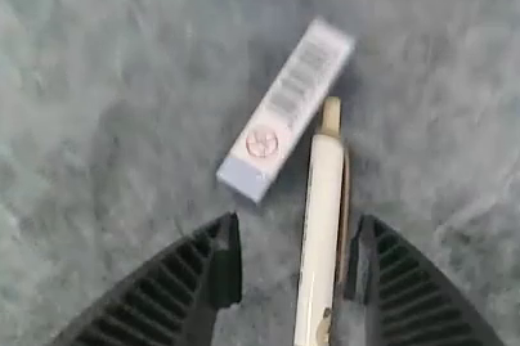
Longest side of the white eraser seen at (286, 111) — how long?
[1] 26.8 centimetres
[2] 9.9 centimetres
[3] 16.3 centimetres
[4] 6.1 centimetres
4
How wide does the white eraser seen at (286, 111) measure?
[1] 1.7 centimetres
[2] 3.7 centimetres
1
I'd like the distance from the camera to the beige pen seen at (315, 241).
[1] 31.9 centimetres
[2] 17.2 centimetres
2
